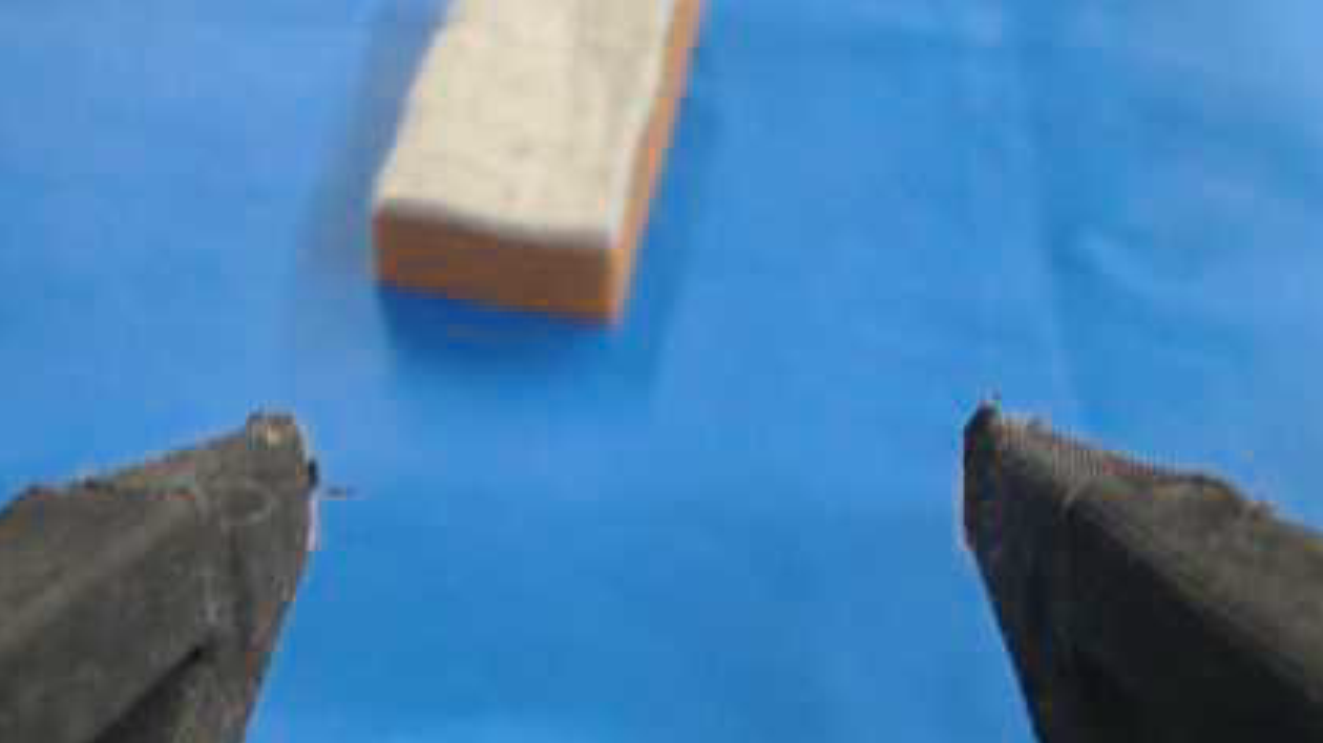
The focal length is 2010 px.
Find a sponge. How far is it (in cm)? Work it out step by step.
Location: (546, 114)
Edges: (417, 73), (669, 144)
Apparent span = sqrt((669 - 417)^2 + (144 - 73)^2) = 262 px
Physical span ≈ 6.1 cm
Distance from the camera = focal length * physical span / apparent span = 2010 * 6.1 / 262 = 46.8 cm
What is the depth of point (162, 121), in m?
0.485
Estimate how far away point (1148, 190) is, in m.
0.483
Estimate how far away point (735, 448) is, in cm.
43.1
